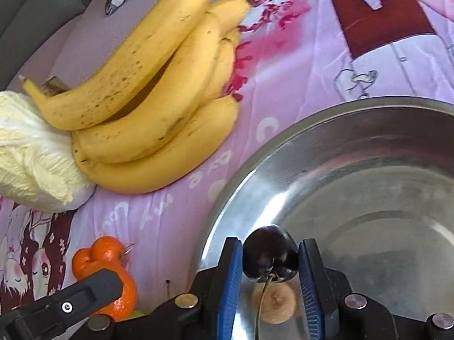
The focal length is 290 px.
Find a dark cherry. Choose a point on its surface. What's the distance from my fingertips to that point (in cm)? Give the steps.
Where the fingertips would meet: at (269, 249), depth ≈ 12.9 cm
Dark cherry: at (270, 251), depth ≈ 12.6 cm
Forward = object depth - fingertip depth = 12.6 - 12.9 = -0.3 cm
Right of the fingertips ≈ 0.1 cm
Down from the fingertips ≈ 0.0 cm
Straight-line distance = sqrt(forward^2 + right^2 + down^2) = sqrt((-0.3)^2 + 0.1^2 + 0.0^2) = 0.3 cm
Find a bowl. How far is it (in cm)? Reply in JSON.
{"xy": [415, 197], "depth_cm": 16.3}
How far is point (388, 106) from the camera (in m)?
0.155
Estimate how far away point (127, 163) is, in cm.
23.7
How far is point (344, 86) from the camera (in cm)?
21.2
